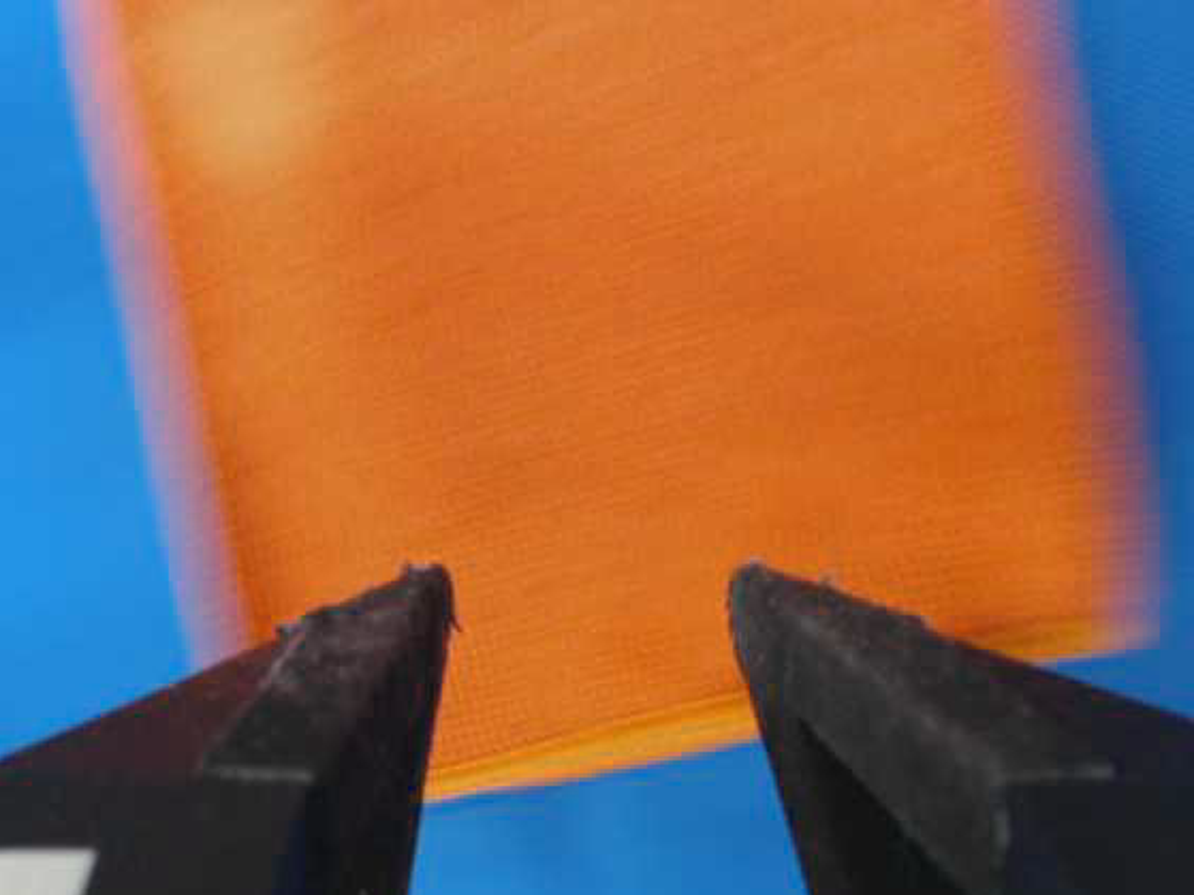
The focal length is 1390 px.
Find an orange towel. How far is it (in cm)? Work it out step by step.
Position in the image: (588, 304)
Opposite edges: (180, 419), (1090, 231)
Size in the image = √((1090 − 180)² + (419 − 231)²) = 929 px
Actual size ≈ 14.9 cm
Distance from the camera = focal length × actual size ÷ size in the image = 1390 × 14.9 ÷ 929 = 22.3 cm
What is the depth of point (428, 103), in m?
0.227
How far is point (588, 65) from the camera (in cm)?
21.9
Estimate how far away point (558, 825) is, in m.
0.227
